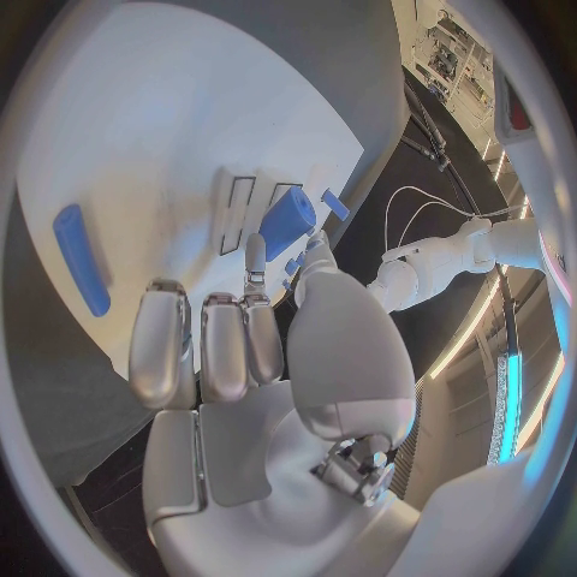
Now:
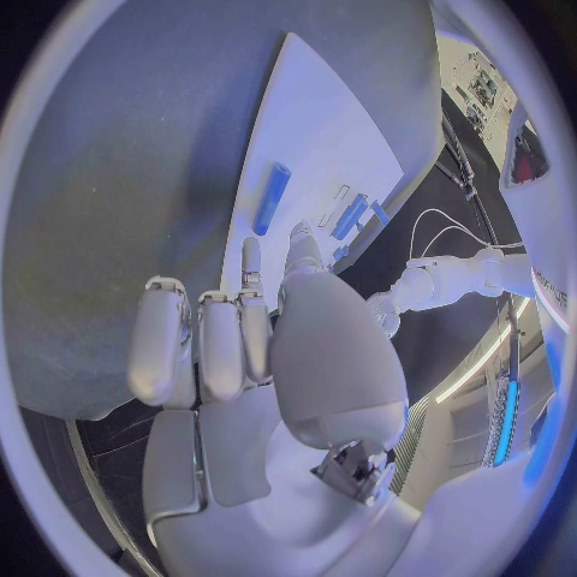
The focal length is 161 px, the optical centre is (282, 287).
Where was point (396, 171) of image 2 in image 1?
[350, 148]
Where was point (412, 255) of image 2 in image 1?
[388, 245]
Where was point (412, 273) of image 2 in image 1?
[390, 268]
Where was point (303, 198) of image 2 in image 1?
[167, 232]
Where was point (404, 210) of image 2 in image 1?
[371, 198]
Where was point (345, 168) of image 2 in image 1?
[239, 154]
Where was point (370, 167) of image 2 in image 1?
[300, 143]
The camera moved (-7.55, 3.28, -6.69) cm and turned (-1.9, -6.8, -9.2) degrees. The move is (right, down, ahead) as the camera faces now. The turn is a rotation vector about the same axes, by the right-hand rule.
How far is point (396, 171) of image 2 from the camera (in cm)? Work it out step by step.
Match in image 1: (350, 148)
Lens distortion: too large to triangulate
Depth by eye ≈ 23.6 cm
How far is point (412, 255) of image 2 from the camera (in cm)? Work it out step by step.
Match in image 1: (388, 245)
Lens distortion: too large to triangulate
Depth by eye ≈ 60.5 cm
